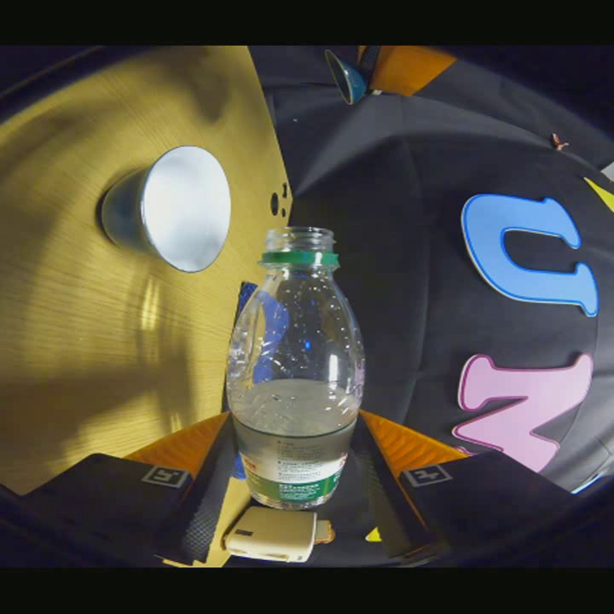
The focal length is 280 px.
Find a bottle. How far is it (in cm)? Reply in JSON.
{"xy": [295, 369], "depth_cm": 10.7}
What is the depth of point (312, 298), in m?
0.109
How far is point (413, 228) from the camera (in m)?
0.532
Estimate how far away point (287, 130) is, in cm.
54.7
